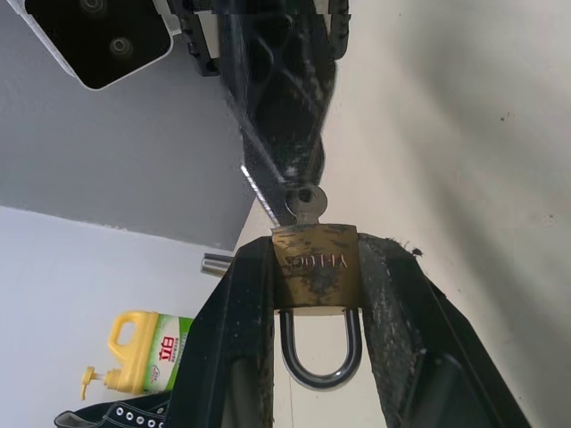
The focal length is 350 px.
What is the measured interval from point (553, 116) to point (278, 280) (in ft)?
0.424

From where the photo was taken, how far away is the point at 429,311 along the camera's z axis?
0.211 ft

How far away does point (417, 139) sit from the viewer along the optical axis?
227 millimetres

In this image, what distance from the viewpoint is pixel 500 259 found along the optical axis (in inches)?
5.74

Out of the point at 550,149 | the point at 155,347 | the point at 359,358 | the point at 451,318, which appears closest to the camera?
the point at 451,318

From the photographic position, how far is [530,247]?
0.438ft

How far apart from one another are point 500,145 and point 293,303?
13.1cm

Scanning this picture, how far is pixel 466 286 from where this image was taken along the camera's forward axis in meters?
0.162

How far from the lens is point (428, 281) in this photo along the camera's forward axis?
0.071 meters

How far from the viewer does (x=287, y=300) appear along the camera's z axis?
86 millimetres

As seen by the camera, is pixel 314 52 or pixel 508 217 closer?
pixel 314 52

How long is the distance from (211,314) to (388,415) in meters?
0.042

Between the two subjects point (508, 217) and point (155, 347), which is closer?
point (508, 217)

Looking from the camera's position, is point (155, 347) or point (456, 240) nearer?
point (456, 240)

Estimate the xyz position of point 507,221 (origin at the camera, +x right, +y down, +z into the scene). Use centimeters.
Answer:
(9.3, 0.3, 14.7)

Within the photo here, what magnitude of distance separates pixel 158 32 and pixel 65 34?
0.035 meters

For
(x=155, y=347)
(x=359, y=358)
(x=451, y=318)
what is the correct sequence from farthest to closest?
1. (x=155, y=347)
2. (x=359, y=358)
3. (x=451, y=318)

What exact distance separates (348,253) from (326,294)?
12mm

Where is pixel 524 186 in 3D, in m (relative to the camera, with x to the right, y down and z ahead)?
(0.097, -0.012, 0.142)

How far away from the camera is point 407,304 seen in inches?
2.56

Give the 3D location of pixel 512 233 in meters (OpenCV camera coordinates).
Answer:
(0.092, 0.007, 0.142)

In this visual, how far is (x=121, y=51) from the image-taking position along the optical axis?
0.466ft

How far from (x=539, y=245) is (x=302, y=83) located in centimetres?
10.9
